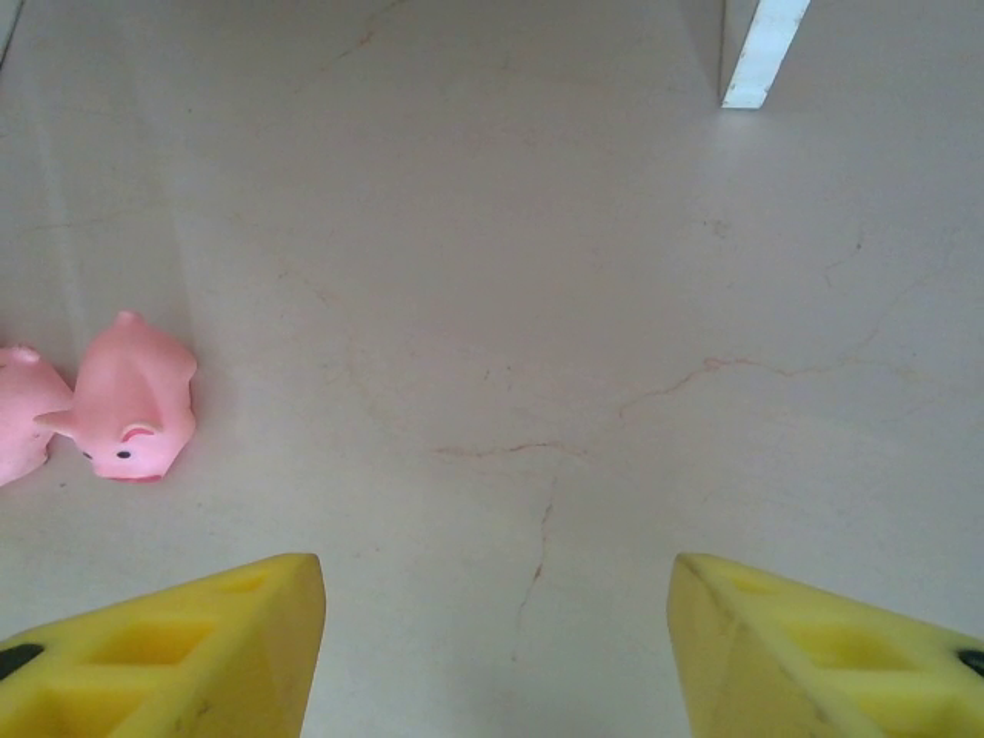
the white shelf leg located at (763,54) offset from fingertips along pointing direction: 12 centimetres.
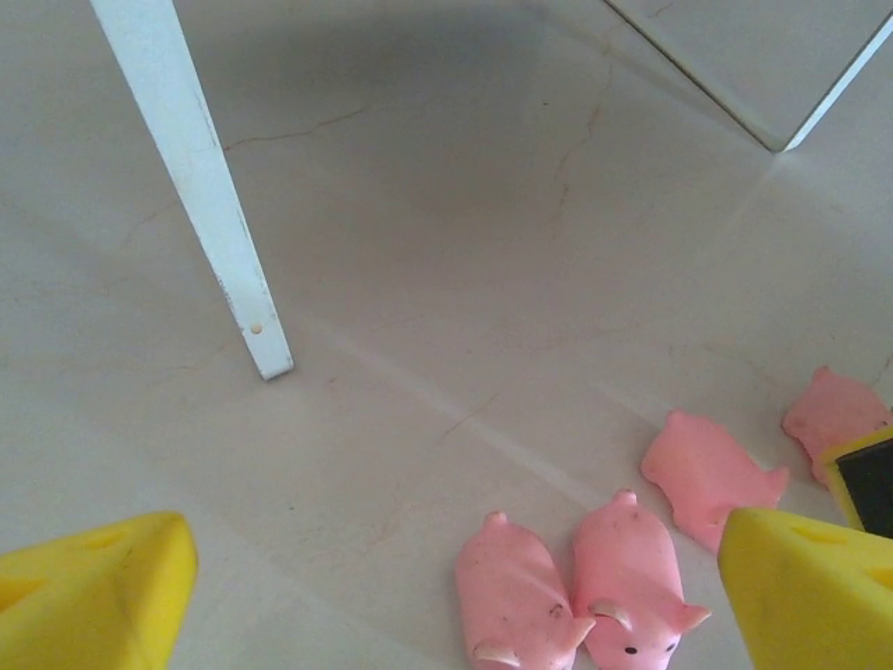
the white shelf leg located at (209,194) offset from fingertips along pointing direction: 5 centimetres.
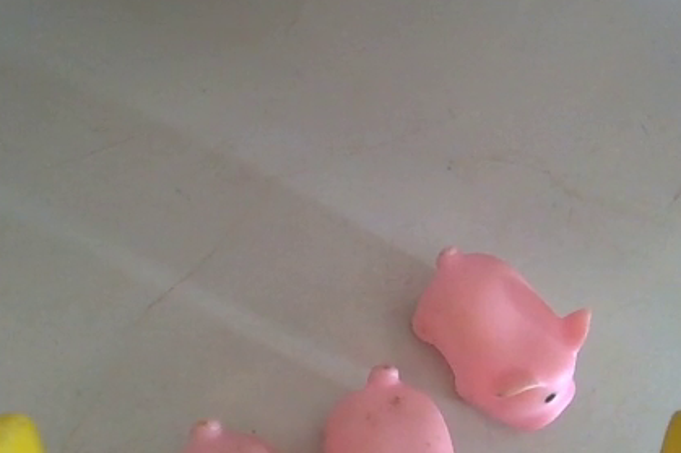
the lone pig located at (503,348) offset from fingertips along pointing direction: 5 centimetres.
